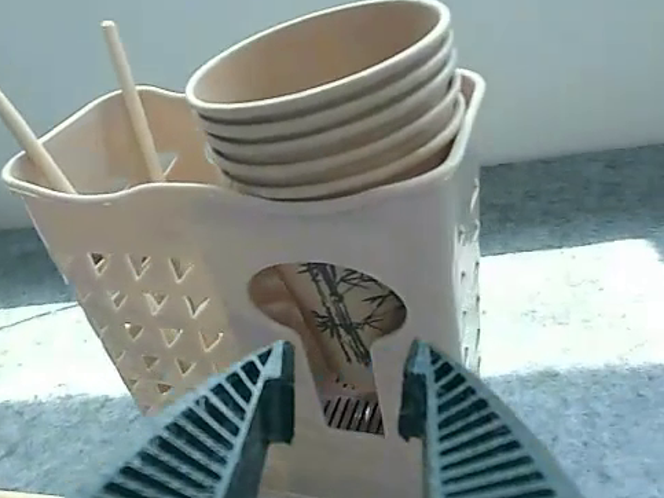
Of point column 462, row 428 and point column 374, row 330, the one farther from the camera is point column 374, row 330.
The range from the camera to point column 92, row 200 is 19.0 centimetres.
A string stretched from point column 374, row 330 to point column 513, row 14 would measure 29.7 centimetres.
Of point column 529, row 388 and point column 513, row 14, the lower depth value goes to point column 529, row 388.
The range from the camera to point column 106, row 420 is 32.2 centimetres.
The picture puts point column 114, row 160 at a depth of 24.4 centimetres.
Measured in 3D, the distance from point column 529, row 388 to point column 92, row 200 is 21.2 centimetres.
